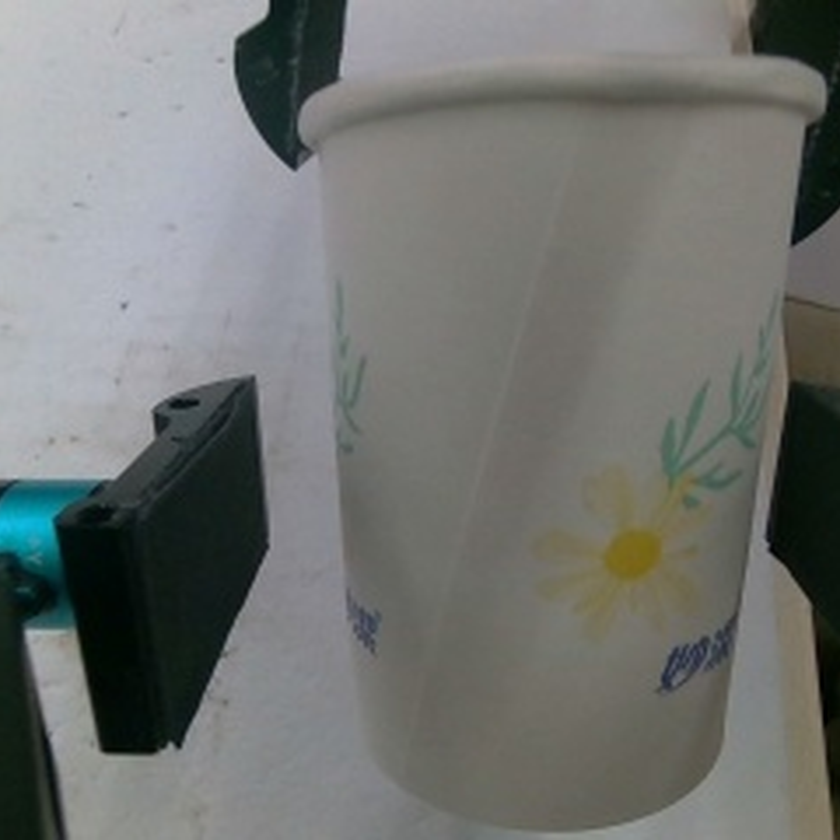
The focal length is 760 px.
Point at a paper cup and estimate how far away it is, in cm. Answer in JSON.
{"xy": [558, 190], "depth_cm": 6.6}
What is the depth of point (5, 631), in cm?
6.0
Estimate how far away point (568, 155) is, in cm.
6.5
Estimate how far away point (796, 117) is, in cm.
7.1
